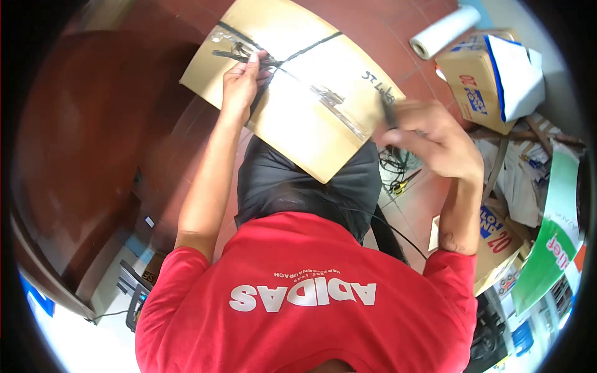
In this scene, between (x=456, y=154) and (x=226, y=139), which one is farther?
(x=226, y=139)

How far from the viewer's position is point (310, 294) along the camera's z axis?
200mm

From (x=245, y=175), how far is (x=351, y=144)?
288 mm

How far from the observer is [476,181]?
14.8 cm

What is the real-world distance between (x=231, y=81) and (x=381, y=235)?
58.1 cm

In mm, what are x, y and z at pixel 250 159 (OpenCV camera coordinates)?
(-140, -101, 507)

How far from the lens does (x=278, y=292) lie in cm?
20.9

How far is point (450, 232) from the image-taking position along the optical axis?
23.7 cm

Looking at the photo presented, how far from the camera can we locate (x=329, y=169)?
0.441 m

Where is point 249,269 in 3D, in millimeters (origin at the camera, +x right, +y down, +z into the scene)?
(-72, 101, 243)

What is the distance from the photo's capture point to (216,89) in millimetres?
342

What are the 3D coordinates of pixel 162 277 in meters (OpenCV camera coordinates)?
(-0.187, 0.109, 0.188)

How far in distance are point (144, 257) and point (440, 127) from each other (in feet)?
5.108

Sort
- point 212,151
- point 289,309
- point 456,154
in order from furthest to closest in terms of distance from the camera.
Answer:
point 212,151 > point 289,309 > point 456,154

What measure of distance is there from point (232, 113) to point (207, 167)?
97 mm

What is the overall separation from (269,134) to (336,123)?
15.3 cm

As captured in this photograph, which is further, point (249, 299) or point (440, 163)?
point (249, 299)

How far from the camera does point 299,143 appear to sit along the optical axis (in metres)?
0.424

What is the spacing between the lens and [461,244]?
0.221 metres

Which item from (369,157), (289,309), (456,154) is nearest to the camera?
(456,154)

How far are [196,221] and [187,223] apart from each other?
0.069 ft

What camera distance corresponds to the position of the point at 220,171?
0.296m
